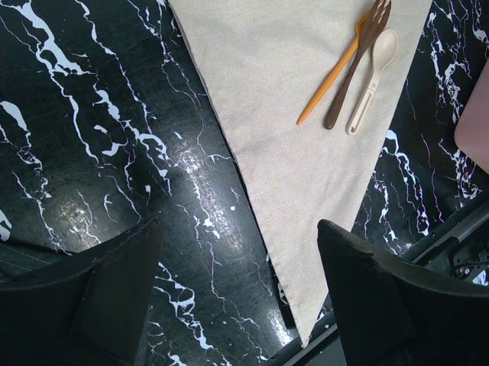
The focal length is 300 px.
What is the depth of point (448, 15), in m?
0.404
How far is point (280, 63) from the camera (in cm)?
31.7
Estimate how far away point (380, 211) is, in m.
0.405
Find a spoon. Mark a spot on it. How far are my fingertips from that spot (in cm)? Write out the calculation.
Where the fingertips would meet: at (241, 224), depth ≈ 14.9 cm
Spoon: at (384, 51), depth ≈ 35.7 cm
Ahead = object depth - fingertip depth = 35.7 - 14.9 = 20.8 cm
Right of the fingertips ≈ 17.0 cm
Down from the fingertips ≈ -18.2 cm
Straight-line distance = √(ahead² + right² + down²) = √(20.8² + 17.0² + (-18.2)²) = 32.4 cm
